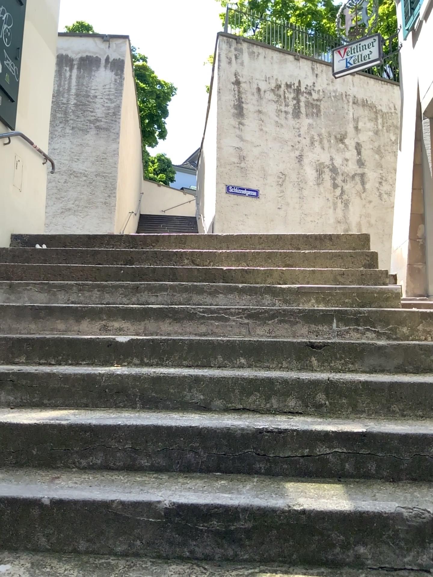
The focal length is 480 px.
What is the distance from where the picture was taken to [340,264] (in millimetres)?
3428

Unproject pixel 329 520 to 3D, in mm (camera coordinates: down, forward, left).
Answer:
(672, 1381, -321)

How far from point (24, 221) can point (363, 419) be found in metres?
3.46

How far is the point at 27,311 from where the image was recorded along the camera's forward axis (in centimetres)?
283

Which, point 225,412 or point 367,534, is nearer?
point 367,534

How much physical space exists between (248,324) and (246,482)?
113 centimetres

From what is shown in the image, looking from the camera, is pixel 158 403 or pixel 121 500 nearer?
pixel 121 500

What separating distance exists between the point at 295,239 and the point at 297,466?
244 centimetres

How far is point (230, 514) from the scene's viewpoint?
140 cm

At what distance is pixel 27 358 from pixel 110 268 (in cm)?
121

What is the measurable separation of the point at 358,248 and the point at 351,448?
221cm

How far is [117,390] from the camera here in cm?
207

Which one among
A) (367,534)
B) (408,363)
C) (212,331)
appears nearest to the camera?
(367,534)

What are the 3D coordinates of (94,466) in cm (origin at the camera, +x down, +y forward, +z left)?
(64, 172, 44)

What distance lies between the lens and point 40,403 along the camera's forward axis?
1.99 metres

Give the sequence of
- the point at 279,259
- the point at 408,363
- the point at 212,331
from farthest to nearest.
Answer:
1. the point at 279,259
2. the point at 212,331
3. the point at 408,363

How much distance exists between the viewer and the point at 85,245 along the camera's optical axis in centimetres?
391

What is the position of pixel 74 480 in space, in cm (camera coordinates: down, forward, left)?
(64, 159, 47)

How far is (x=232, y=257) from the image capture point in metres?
3.59

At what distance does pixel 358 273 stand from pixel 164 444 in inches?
81.1

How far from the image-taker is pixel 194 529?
140cm

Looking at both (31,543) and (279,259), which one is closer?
(31,543)

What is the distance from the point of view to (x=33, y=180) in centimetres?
431
